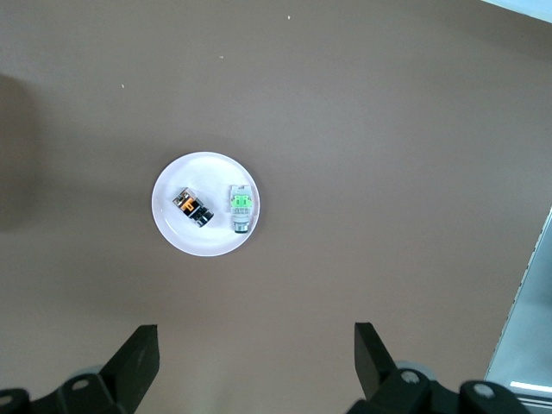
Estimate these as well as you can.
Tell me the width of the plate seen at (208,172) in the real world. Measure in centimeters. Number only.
18.4

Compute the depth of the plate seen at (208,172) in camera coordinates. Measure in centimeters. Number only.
57.8

